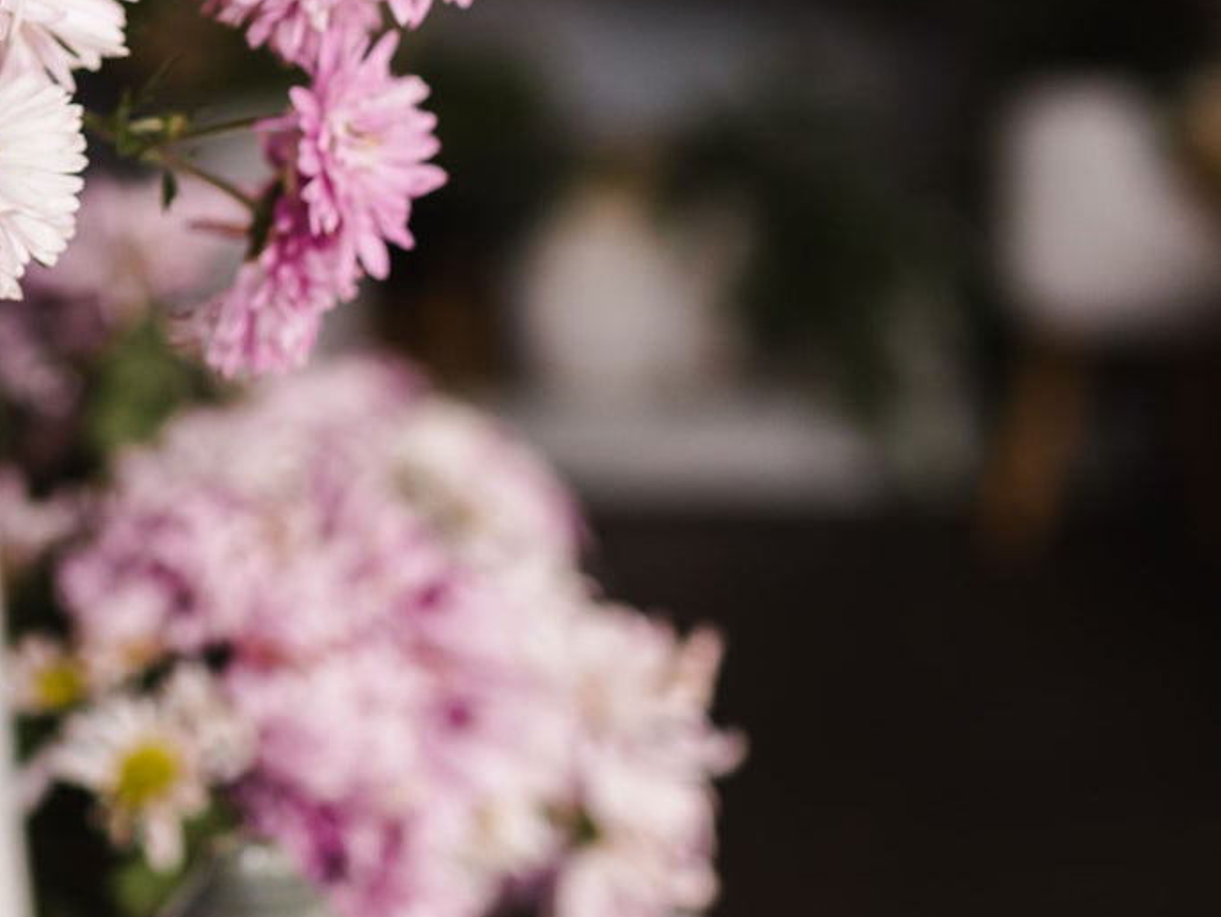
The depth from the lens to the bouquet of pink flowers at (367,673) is 133 centimeters.
